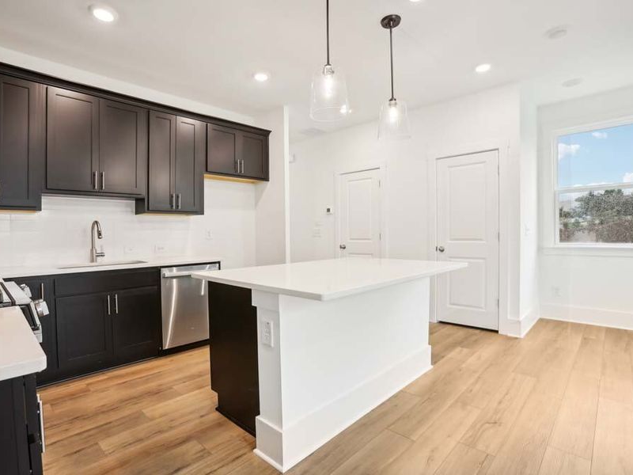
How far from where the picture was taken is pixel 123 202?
11.5 feet

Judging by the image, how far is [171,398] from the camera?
2392 mm

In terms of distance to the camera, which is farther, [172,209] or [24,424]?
[172,209]

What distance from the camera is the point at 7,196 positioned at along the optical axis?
8.54 ft

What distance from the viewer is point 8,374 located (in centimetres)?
70

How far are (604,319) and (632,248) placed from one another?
0.84 metres

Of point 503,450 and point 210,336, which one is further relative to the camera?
point 210,336

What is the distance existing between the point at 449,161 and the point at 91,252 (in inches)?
154

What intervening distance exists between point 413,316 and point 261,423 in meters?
1.45

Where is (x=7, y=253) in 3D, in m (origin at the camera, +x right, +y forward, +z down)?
(-2.56, 2.83, 0.13)

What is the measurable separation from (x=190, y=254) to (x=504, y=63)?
12.2 ft

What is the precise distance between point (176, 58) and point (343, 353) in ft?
9.07

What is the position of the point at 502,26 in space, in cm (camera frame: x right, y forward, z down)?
(138, 268, -157)

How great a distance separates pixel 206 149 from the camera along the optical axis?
3857mm

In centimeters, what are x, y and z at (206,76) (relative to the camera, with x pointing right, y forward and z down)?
(-107, 337, -155)

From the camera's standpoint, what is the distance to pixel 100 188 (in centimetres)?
306

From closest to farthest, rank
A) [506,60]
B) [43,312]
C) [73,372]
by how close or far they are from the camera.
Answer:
[43,312], [73,372], [506,60]

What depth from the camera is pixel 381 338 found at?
95.8 inches

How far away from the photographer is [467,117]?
405 centimetres

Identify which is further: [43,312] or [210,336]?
[210,336]

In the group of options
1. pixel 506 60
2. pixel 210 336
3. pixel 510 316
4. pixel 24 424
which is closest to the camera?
pixel 24 424

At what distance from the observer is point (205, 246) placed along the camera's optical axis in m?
4.18

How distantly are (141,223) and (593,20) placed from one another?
421cm
